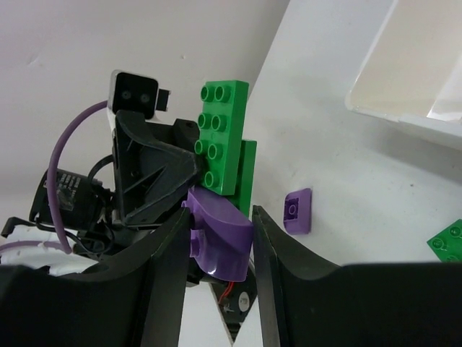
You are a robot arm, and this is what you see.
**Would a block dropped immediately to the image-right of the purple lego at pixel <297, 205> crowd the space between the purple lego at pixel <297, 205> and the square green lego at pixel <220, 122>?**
no

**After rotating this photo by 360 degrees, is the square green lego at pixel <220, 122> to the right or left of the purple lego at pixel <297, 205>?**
left

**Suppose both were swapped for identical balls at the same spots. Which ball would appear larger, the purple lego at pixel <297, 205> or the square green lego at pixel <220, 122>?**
the square green lego

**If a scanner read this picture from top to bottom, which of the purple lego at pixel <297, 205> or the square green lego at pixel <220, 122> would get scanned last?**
the purple lego

